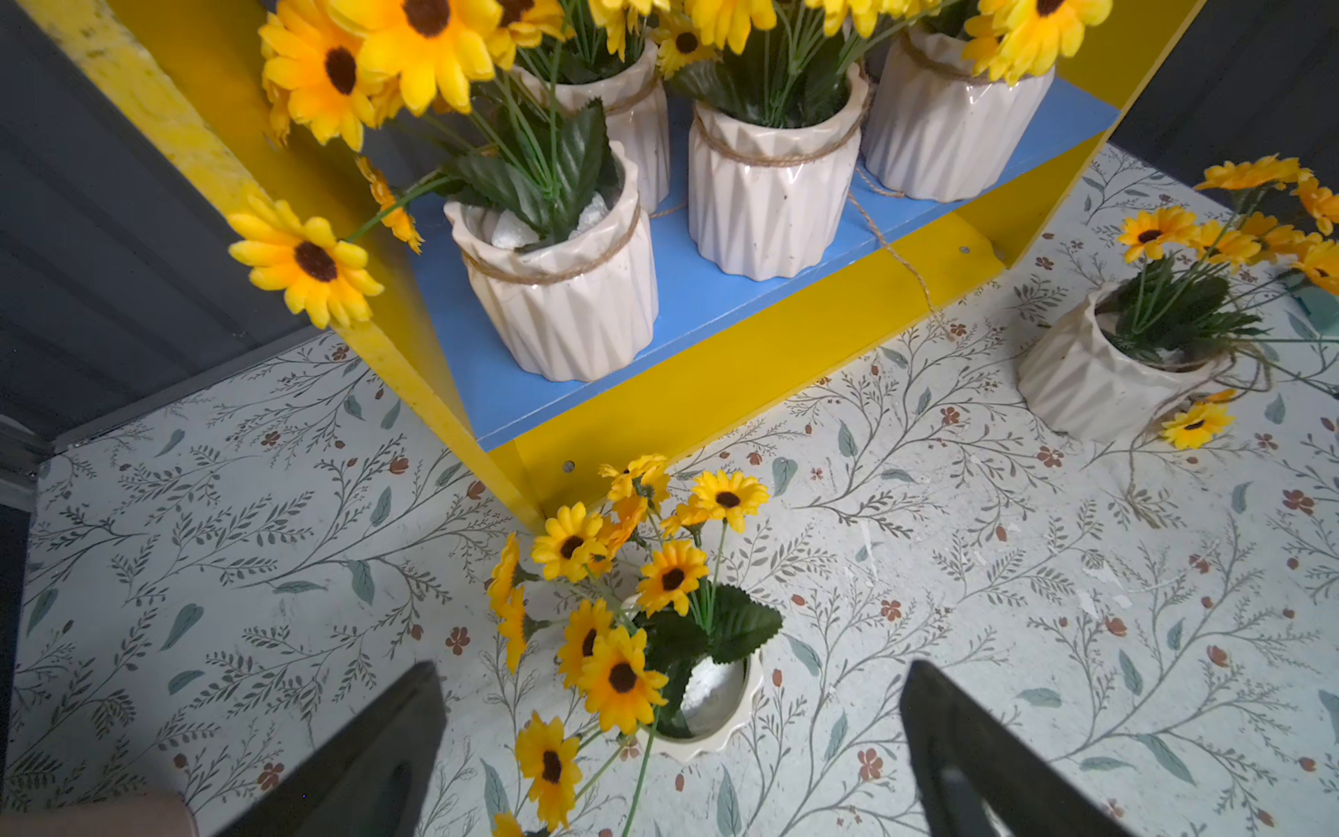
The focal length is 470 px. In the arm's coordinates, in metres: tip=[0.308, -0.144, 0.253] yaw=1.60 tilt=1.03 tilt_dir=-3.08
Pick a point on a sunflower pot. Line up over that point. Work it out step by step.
Sunflower pot: pixel (769, 178)
Going straight down, the gripper lands at: (689, 715)
Error right in the picture ~ 0.046 m
Error up in the picture ~ 0.204 m
Picture right, in the arm's axes = (cos(yaw), sin(yaw)) = (cos(1.60), sin(1.60)) = (-0.029, 1.000)
Picture up, in the arm's axes = (-sin(yaw), cos(yaw)) = (-1.000, -0.029)
Move = error right * picture right + error up * picture up = 0.046 * (-0.029, 1.000) + 0.204 * (-1.000, -0.029) = (-0.205, 0.040) m
Target = tip + move = (0.308, -0.144) + (-0.205, 0.040) = (0.103, -0.104) m
Length of the move = sqrt((-0.205)**2 + 0.040**2) = 0.209 m
Lined up before moving (within 0.02 m)? 0.209 >= 0.02, so no
